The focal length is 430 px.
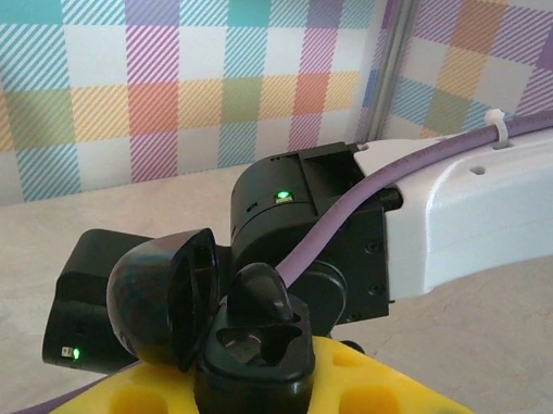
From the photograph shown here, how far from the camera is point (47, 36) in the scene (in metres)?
0.56

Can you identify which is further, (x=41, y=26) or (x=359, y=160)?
(x=41, y=26)

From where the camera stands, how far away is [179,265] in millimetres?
74

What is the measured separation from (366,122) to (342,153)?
89.7 centimetres

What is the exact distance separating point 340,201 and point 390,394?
0.325 ft

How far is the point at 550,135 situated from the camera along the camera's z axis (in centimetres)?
18.9

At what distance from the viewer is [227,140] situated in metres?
0.83

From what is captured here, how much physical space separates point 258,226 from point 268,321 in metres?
0.09

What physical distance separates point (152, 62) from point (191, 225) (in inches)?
10.61

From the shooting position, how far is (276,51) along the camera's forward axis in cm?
80.5

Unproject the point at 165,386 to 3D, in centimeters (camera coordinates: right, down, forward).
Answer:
(-1.8, 2.9, 6.7)

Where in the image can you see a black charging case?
(256, 360)

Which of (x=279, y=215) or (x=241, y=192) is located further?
(x=241, y=192)

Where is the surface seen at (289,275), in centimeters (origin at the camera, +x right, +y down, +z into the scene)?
(0.4, 2.4, 14.8)

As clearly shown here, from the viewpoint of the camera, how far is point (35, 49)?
56.1 cm

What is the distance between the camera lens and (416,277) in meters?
0.18

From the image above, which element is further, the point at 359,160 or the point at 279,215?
the point at 359,160

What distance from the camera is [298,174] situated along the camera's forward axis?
20.0cm
